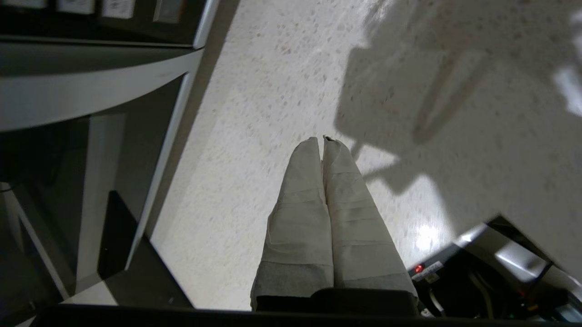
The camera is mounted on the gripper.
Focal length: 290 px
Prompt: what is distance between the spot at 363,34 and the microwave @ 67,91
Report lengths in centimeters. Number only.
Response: 15.4

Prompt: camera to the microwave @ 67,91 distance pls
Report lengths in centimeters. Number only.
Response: 13.8

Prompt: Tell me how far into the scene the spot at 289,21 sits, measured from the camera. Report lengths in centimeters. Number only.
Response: 18.7

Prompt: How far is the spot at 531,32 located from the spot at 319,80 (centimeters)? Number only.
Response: 10.6

